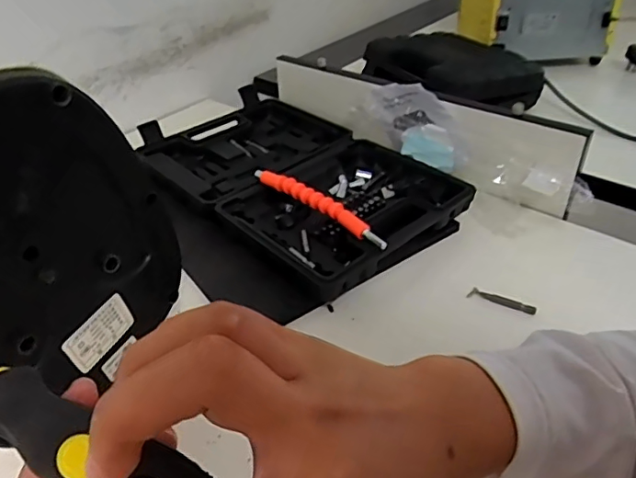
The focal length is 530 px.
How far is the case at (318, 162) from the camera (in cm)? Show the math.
Opposite edges: (137, 126), (404, 245)
Real size parallel to the image plane ≈ 32.3 cm
Size in pixels = √((404 − 137)² + (245 − 126)²) = 292 px
Depth = focal length × real size / size in pixels = 530 × 32.3 / 292 = 58.6 cm
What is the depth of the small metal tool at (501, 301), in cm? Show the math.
Opposite edges: (469, 292), (536, 310)
Real size parallel to the image plane ≈ 5.9 cm
Size in pixels = √((536 − 469)² + (310 − 292)²) = 69 px
Depth = focal length × real size / size in pixels = 530 × 5.9 / 69 = 45.3 cm
